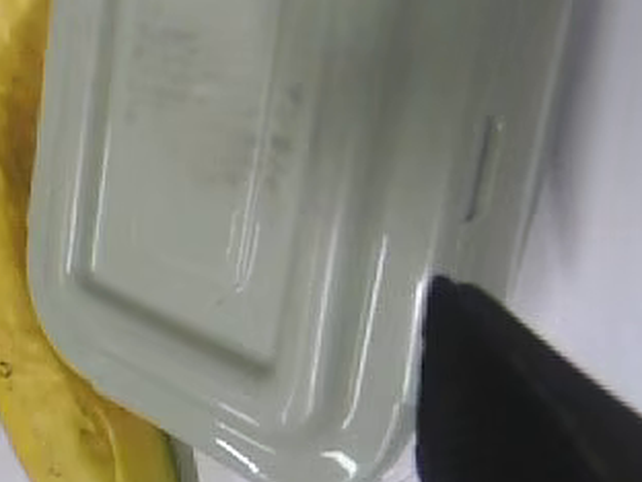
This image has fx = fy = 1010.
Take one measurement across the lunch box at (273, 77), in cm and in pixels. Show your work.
Actual size ~ 10.2 cm
Edge pixels: (49, 35), (546, 130)
Size in pixels = sqrt((546 - 49)**2 + (130 - 35)**2) = 506 px
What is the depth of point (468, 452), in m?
0.102
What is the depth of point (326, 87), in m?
0.171
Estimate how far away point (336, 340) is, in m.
0.176
